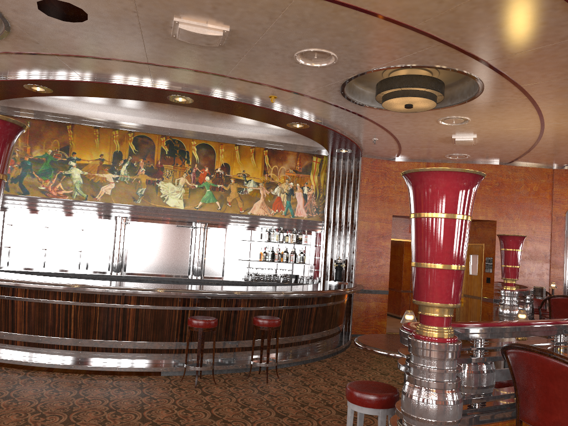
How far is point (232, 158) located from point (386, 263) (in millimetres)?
3705

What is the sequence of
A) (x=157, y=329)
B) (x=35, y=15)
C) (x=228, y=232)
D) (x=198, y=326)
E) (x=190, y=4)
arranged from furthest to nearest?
(x=228, y=232), (x=157, y=329), (x=198, y=326), (x=35, y=15), (x=190, y=4)

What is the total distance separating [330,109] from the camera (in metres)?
6.87

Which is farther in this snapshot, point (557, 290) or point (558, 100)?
point (557, 290)

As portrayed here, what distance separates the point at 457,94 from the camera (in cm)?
622

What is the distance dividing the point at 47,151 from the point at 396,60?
6261 millimetres

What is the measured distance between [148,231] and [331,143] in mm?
3705

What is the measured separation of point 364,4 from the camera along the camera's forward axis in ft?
12.8

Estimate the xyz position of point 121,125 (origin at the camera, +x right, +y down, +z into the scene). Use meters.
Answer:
(-2.89, -1.68, 8.74)

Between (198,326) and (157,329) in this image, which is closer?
(198,326)

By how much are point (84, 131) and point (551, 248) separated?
904 cm

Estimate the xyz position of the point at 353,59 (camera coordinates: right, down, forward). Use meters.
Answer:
(0.71, -1.65, 5.04)

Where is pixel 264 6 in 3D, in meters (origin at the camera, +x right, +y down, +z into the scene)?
(-0.16, -1.76, 4.07)

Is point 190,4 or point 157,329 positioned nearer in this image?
point 190,4

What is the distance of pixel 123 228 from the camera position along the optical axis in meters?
8.77

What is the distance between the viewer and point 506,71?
5.10 m

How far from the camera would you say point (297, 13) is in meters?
4.15

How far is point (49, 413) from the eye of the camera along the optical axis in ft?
14.6

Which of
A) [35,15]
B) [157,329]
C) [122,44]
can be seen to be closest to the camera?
[35,15]

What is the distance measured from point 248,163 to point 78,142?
304 cm

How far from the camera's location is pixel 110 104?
8.14 meters

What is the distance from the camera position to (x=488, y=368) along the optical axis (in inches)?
111

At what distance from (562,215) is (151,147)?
799 cm
